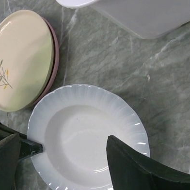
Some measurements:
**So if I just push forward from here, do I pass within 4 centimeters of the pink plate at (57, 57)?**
no

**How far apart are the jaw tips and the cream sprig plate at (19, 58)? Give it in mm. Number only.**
294

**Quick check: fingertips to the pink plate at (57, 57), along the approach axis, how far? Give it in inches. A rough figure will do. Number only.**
9

